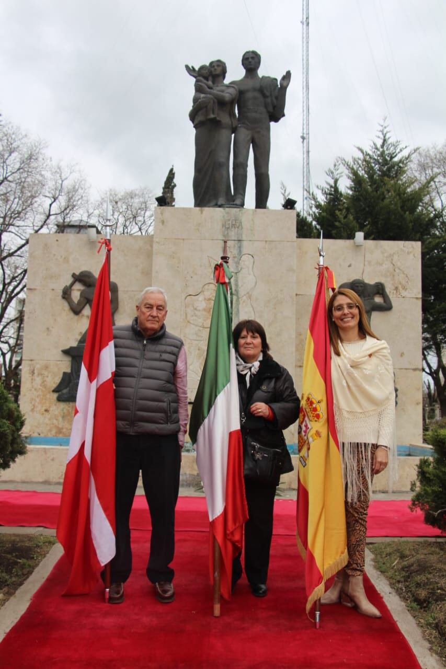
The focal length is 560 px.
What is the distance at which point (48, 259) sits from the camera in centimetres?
800

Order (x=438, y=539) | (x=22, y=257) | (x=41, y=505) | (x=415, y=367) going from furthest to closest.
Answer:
(x=22, y=257), (x=415, y=367), (x=41, y=505), (x=438, y=539)

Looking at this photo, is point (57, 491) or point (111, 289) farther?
point (111, 289)

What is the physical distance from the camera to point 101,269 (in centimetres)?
361

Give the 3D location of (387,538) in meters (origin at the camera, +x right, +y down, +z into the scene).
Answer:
(1.30, 1.62, 4.48)

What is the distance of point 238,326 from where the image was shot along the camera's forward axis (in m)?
3.51

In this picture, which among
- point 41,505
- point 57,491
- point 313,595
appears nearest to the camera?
point 313,595

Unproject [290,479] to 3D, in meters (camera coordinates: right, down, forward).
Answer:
(0.82, 1.76, 6.87)

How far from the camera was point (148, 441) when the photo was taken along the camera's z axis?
329 centimetres

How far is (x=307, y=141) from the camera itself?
69.0 feet

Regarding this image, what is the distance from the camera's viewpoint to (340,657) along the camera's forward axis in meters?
2.63

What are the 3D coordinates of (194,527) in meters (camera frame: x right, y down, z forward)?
(-0.23, 1.56, 4.57)

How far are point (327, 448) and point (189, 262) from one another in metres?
4.80

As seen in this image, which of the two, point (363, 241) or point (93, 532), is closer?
point (93, 532)

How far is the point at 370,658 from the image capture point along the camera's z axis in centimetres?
263

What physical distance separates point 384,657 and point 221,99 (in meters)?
7.24

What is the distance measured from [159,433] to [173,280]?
14.7 ft

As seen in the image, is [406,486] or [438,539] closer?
[438,539]

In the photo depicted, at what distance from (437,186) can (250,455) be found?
19460mm

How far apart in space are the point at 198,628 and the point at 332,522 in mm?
886

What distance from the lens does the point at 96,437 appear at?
3254 millimetres

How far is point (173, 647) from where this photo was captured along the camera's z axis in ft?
8.79

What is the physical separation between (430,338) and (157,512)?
1402 centimetres
